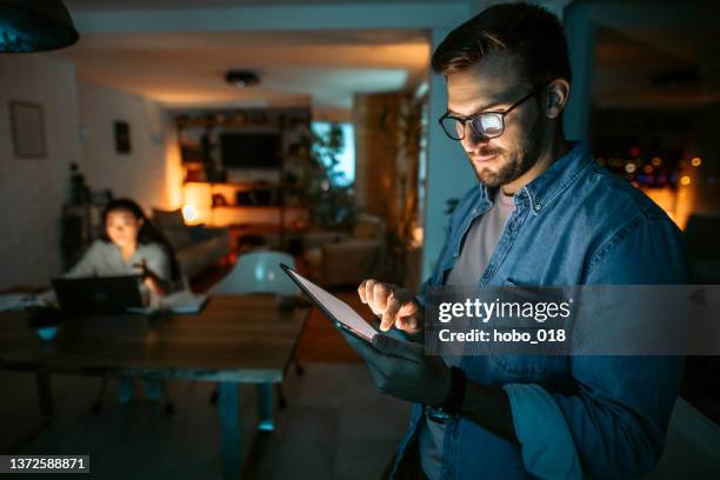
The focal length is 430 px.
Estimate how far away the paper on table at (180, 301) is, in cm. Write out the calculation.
Opposite edges: (162, 297), (203, 306)
Actual span ≈ 21.3 cm
Span in the image = √((203 − 162)² + (306 − 297)²) = 42 px
Distance = focal length × actual span / span in the image = 430 × 21.3 / 42 = 218.1 cm
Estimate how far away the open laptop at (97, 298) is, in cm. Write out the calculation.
Opposite edges: (56, 296), (141, 294)
Actual span ≈ 37.3 cm
Span in the image = √((141 − 56)² + (296 − 294)²) = 85 px
Distance = focal length × actual span / span in the image = 430 × 37.3 / 85 = 188.7 cm
